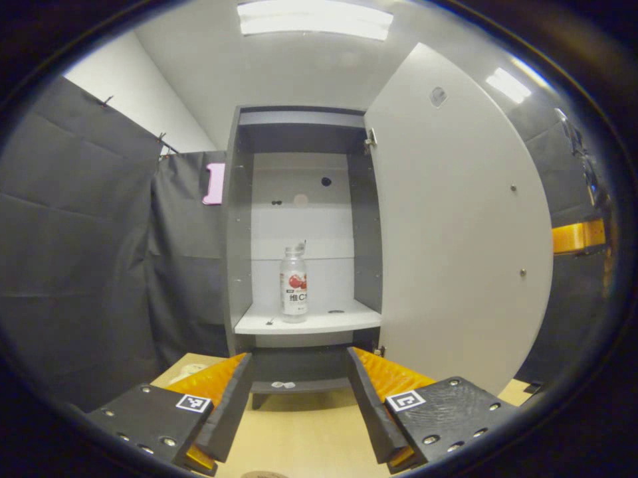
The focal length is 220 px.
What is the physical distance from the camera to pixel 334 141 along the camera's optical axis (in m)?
0.69

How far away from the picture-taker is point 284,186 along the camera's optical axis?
80.8 cm

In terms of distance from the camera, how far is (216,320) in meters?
0.96

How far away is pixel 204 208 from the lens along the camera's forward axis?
1.15m

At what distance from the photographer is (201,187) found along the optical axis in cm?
121.2

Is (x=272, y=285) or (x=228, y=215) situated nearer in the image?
(x=228, y=215)

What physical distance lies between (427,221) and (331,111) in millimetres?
493

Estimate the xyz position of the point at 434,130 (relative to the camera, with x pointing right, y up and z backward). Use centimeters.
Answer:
(20.8, 21.0, -28.4)

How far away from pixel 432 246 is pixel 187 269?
1.12 m

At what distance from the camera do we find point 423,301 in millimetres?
345

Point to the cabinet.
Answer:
(239, 219)

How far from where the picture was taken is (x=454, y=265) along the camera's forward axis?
11.00 inches

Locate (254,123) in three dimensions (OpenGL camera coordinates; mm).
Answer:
(-177, 391, -522)

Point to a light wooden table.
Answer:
[299,431]

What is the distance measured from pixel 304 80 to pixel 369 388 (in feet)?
9.12

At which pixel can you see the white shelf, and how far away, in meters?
(310,321), 0.529 meters

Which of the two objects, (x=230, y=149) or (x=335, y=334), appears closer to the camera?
(x=230, y=149)

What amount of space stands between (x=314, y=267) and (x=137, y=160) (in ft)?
4.28

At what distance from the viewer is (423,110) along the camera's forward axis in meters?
0.29

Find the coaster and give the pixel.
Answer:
[264,473]

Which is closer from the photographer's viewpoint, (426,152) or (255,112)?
(426,152)

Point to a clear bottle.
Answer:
(293, 292)
